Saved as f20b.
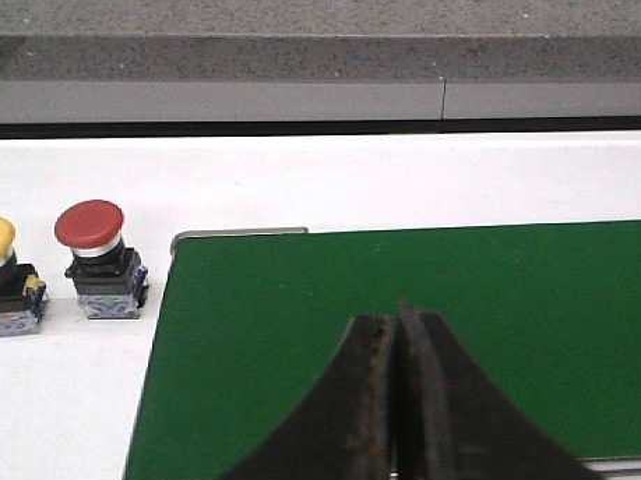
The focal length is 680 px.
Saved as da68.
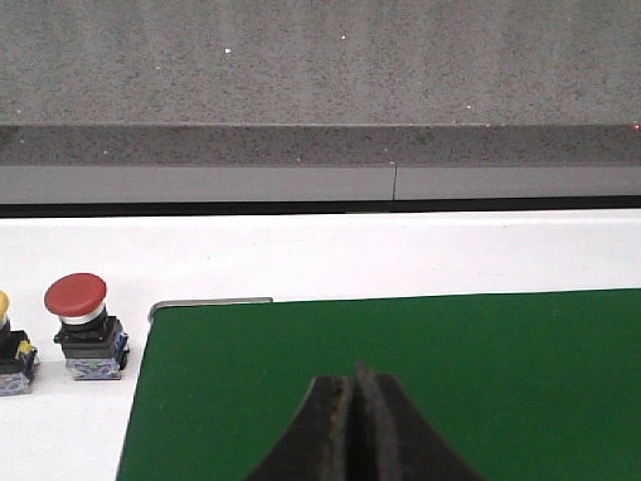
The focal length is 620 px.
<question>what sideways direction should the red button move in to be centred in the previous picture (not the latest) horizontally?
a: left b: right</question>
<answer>b</answer>
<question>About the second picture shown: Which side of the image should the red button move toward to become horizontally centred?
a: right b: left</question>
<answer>a</answer>
